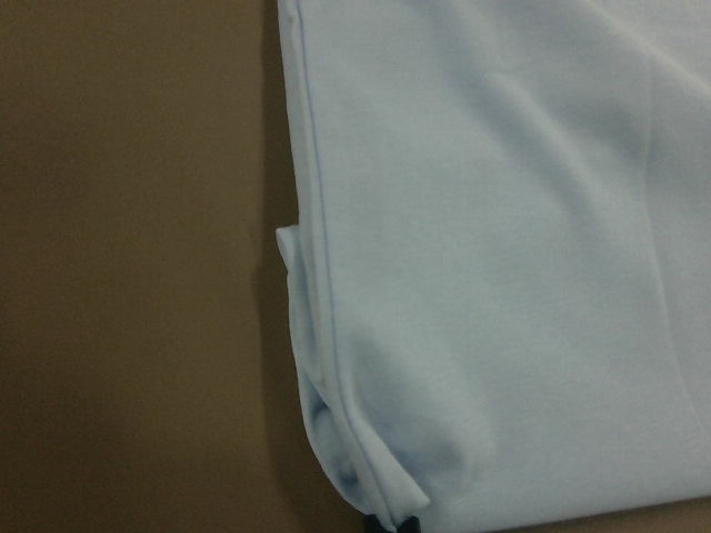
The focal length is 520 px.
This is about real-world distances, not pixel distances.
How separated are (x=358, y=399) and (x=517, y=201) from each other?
3.74 inches

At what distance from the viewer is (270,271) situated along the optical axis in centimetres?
17.3

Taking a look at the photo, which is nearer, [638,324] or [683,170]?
[638,324]

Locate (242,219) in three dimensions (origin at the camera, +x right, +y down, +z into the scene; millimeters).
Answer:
(-38, -17, 175)

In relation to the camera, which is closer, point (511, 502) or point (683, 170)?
point (511, 502)

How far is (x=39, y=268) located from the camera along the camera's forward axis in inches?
6.29

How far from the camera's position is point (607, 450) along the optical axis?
7.02 inches

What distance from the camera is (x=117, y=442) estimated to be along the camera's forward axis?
0.15 metres

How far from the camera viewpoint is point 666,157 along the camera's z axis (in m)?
0.21

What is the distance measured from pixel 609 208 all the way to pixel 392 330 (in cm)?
10.2

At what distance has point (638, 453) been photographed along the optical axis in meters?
0.18

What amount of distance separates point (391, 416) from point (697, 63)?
20.8cm

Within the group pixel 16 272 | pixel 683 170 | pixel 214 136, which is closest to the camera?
pixel 16 272

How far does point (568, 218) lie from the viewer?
197 mm

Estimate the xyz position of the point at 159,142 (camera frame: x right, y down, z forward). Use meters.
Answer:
(-0.067, -0.043, 0.176)

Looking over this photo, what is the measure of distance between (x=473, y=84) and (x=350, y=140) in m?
0.06

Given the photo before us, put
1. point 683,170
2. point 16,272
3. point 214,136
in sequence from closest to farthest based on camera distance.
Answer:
1. point 16,272
2. point 214,136
3. point 683,170

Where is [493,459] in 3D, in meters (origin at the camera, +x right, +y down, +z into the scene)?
(0.045, 0.062, 0.168)

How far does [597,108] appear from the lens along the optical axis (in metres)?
0.21

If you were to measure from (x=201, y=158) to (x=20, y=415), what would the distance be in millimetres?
96

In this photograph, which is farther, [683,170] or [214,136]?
[683,170]

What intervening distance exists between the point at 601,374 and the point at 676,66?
14.4cm

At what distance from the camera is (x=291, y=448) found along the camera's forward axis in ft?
0.53
